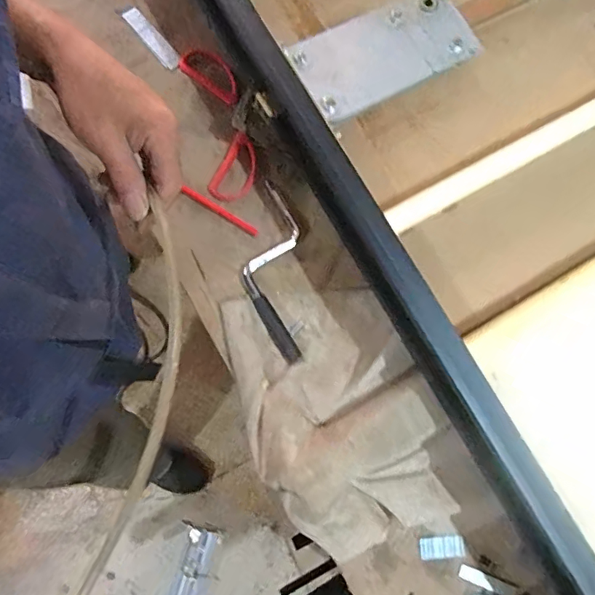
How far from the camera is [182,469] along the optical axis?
135.8 centimetres

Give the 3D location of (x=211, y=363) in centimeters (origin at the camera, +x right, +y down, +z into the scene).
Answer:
(-25.2, 19.1, 139.5)

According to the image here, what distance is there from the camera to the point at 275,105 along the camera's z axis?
532 mm

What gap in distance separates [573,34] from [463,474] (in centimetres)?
57.3

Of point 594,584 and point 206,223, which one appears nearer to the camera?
point 594,584

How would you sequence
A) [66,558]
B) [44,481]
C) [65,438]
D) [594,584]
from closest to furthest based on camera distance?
[594,584] < [65,438] < [44,481] < [66,558]

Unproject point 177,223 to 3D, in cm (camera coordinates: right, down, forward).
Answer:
(-15.3, -9.4, 60.4)

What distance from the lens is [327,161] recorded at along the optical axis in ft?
1.67

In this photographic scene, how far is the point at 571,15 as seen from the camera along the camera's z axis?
0.64 m

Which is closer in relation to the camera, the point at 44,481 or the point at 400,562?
the point at 400,562

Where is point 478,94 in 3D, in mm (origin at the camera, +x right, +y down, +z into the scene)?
(227, -255, 618)

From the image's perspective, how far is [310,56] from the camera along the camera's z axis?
1.805 ft

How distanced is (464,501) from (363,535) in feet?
0.43

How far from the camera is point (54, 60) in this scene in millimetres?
342

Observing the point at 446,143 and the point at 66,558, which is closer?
the point at 446,143

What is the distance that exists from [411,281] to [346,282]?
0.450ft

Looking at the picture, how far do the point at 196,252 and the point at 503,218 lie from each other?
1.235 ft

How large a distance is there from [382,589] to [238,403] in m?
0.86

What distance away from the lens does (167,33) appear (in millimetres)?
662

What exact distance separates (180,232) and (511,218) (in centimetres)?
40.5

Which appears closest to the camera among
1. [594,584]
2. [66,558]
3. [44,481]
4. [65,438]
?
[594,584]

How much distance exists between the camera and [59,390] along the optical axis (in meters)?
0.45

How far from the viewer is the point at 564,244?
1.944 feet
